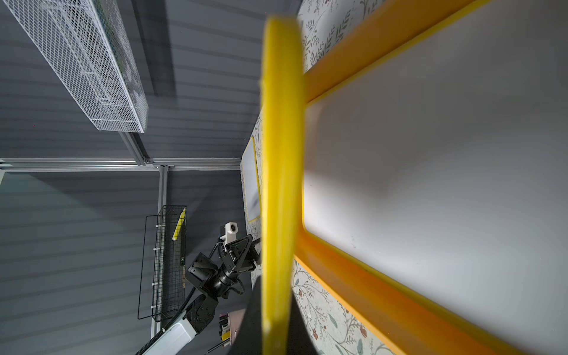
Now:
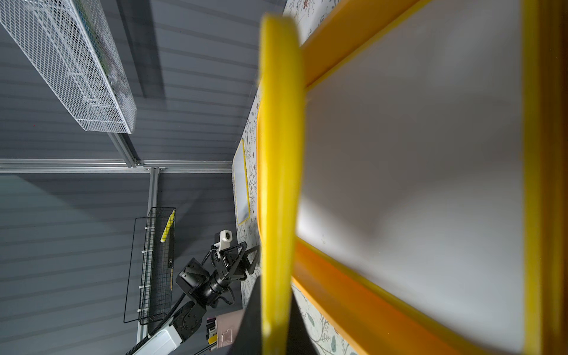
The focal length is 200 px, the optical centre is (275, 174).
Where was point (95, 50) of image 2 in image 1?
[112, 49]
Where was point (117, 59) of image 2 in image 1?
[131, 58]
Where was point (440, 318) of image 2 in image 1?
[492, 331]
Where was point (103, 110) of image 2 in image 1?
[116, 110]
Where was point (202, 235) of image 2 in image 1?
[212, 233]
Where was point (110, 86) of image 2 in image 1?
[125, 85]
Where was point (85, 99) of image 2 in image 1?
[97, 99]
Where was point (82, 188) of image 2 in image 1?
[93, 186]
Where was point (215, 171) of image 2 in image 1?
[224, 168]
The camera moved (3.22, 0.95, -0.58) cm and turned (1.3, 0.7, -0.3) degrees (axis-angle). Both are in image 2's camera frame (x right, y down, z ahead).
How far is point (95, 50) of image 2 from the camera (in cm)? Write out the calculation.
Same point in image 1: (112, 49)
Lens distortion: small, but non-square pixels can throw off triangulation
Depth ≈ 35.2 cm
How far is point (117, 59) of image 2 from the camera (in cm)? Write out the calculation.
Same point in image 1: (131, 58)
Lens distortion: small, but non-square pixels can throw off triangulation
Depth ≈ 45.1 cm
